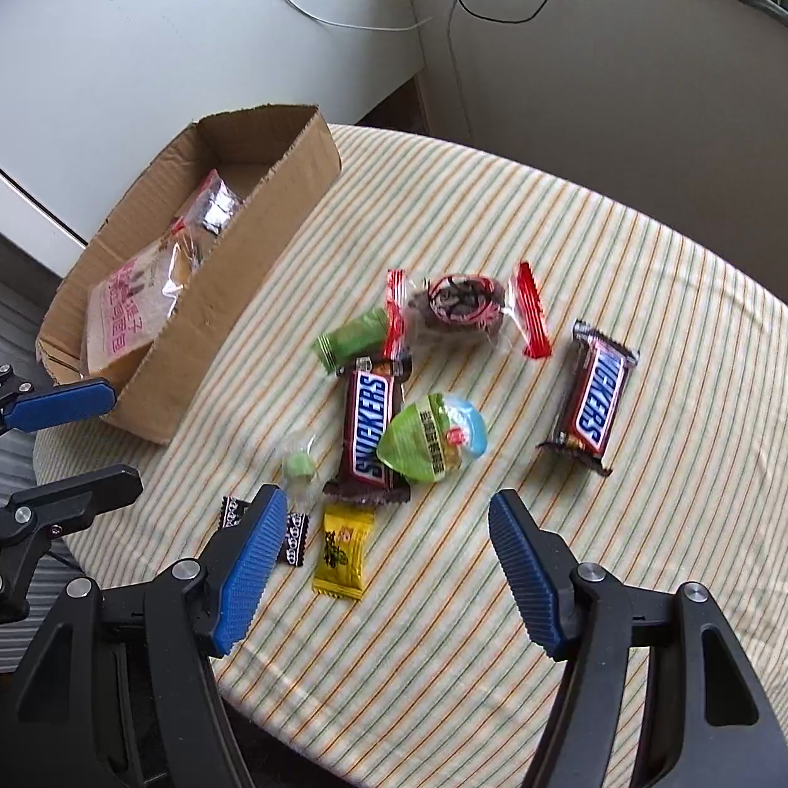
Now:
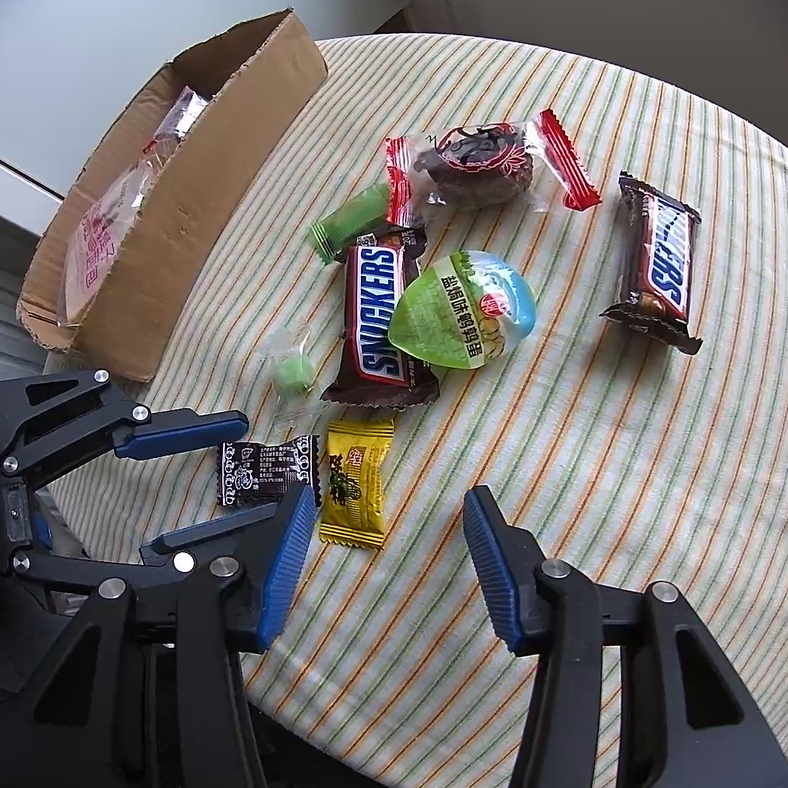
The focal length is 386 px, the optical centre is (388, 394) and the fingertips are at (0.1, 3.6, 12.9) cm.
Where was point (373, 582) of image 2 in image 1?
[351, 624]
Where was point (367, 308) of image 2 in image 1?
[362, 428]
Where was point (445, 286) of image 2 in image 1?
[422, 419]
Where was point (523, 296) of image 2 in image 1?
[479, 430]
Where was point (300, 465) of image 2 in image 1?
[292, 533]
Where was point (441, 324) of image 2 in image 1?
[416, 447]
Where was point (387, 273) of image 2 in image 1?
[379, 400]
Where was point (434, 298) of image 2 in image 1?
[413, 427]
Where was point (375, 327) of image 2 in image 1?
[367, 444]
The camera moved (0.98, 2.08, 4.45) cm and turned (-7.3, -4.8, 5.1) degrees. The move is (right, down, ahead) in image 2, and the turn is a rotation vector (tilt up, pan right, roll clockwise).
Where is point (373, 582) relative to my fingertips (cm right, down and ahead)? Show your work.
Match in image 1: (351, 624)
Lens distortion: large, but it has little effect on this depth
With the camera's turn undone = (351, 624) rotated by (7.3, 4.8, -5.1) degrees = (402, 562)
Disparity in x = 402 - 373 = 29 px
Pixels from centre = 402 - 388 = 14 px
Depth = (focal length * move right - pixels from centre * move ahead) / disparity = (386 * 0.98 - 14 * 4.45) / 29 = (378.28 - 62.3) / 29 = 315.98 / 29 = 10.9 cm
Right of the camera ~ -0.5 cm
Down from the camera ~ 5.8 cm
From the fingertips = (right, down, depth) - fingertips = (-0.5, 5.8, 10.9) - (0.1, 3.6, 12.9) = (-0.6, 2.2, -2.0) cm
If I closed now, would that point be between the fingertips? maybe
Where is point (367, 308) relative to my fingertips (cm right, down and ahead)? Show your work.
Match in image 1: (362, 428)
Lens distortion: small
With the camera's turn undone = (362, 428) rotated by (7.3, 4.8, -5.1) degrees = (395, 379)
Disparity in y = 379 - 308 = 71 px
Pixels from centre = 379 - 394 = -15 px
Depth = (focal length * move down - pixels from centre * move ahead) / disparity = (386 * 2.08 - (-15) * 4.45) / 71 = (802.88 - (-66.75)) / 71 = 869.63 / 71 = 12.2 cm
Right of the camera = (x - centre x) * depth / focal length = (367 - 388) * 12.2 / 386 = -0.7 cm
Down from the camera = (y - centre y) * depth / focal length = (308 - 394) * 12.2 / 386 = -2.7 cm
From the fingertips = (right, down, depth) - fingertips = (-0.7, -2.7, 12.2) - (0.1, 3.6, 12.9) = (-0.8, -6.3, -0.7) cm
If I closed now, would that point be between the fingertips? no
